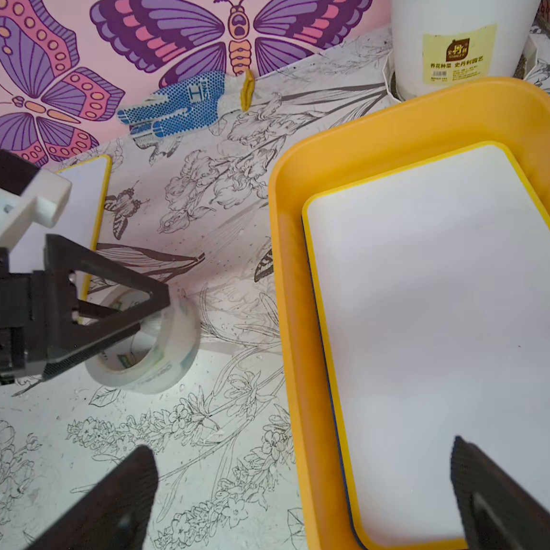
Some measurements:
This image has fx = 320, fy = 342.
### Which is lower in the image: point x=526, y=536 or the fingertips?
point x=526, y=536

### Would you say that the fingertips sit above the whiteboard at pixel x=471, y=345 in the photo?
no

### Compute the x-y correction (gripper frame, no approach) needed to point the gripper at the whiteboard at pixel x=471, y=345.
right 140 mm, then down 78 mm

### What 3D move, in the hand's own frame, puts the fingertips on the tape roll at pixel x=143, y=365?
left 144 mm, then down 104 mm, then forward 163 mm

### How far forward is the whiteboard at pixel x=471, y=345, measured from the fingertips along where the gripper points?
159 mm

